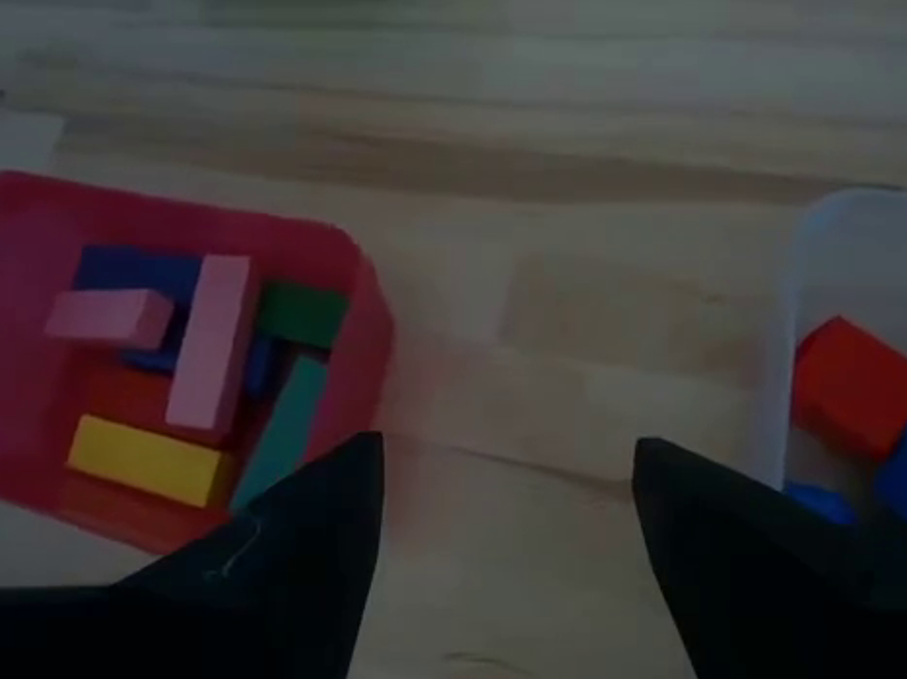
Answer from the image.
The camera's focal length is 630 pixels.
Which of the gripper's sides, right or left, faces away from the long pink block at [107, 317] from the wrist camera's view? Right.
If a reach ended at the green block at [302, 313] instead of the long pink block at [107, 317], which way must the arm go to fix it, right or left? Left.
